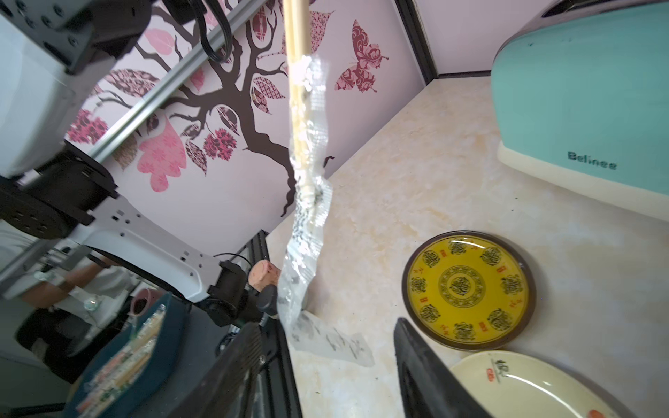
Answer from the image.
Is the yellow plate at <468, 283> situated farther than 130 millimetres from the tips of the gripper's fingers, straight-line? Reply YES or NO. YES
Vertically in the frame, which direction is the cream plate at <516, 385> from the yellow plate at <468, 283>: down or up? Down
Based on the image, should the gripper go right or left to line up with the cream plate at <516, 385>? Right
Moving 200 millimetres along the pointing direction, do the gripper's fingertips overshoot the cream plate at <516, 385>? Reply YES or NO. YES
